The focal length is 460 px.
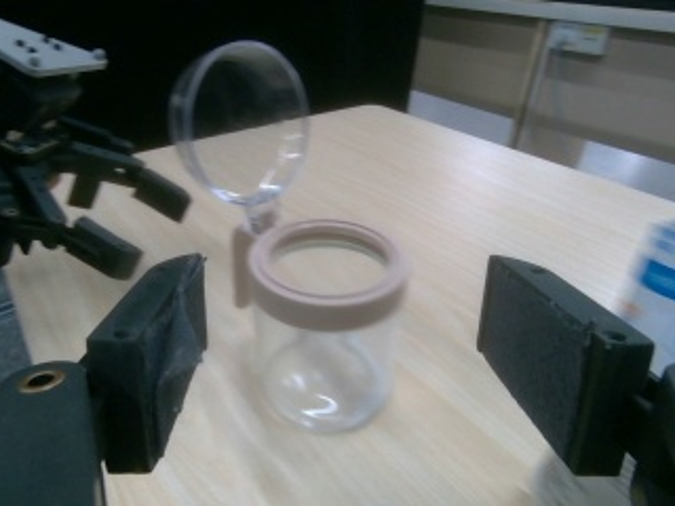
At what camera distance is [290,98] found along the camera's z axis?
9.70 inches

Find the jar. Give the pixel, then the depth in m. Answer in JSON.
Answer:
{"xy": [325, 325], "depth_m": 0.204}

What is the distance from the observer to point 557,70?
1.575 metres

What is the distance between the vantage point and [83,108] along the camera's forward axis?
86.8 cm

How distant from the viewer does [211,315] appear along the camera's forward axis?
322 mm

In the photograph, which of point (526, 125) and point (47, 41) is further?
point (526, 125)

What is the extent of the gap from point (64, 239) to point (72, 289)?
120 millimetres

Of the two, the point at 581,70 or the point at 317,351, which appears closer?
the point at 317,351

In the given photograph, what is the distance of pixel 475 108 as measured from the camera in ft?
6.054

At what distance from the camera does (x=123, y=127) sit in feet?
3.041

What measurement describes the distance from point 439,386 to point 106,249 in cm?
20.8

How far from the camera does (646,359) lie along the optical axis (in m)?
0.070

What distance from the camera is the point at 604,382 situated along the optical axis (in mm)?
71

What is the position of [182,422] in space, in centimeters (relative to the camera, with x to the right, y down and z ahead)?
(-8.6, 9.4, 24.6)

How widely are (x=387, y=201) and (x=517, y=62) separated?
145.1 cm

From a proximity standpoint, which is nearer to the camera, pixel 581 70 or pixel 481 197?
pixel 481 197

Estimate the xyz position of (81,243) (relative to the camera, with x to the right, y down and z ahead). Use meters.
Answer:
(-0.138, -0.005, 0.236)
